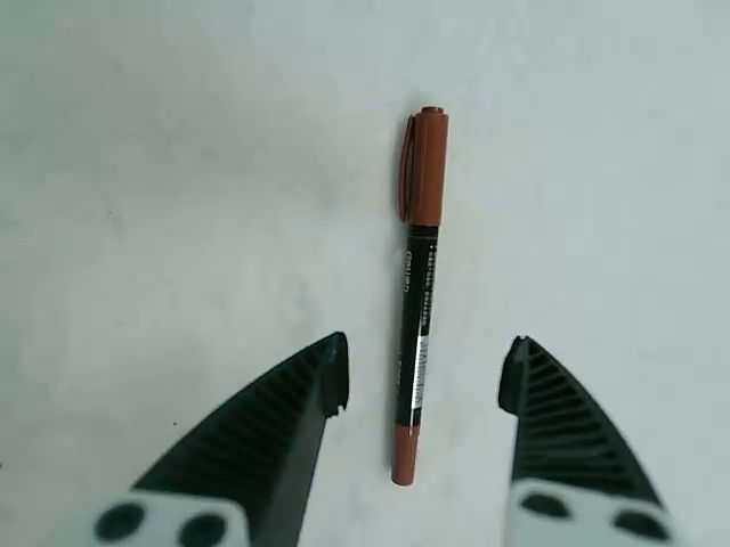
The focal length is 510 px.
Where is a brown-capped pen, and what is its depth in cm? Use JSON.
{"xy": [415, 308], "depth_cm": 20.0}
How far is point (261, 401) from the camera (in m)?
0.105
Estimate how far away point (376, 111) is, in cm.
19.1
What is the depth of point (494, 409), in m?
0.217
